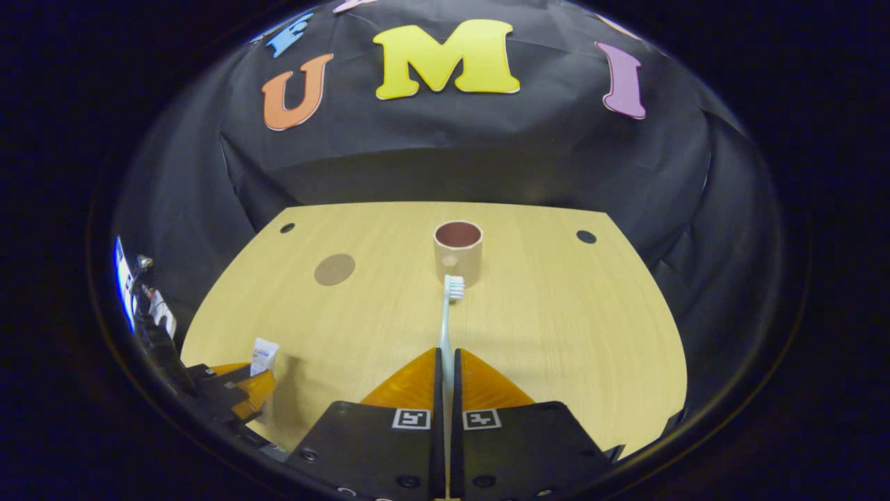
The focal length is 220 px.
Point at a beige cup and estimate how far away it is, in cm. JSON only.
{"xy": [459, 234], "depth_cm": 37.1}
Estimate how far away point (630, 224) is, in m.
0.532
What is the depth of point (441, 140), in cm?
48.1
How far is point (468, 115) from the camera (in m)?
0.425
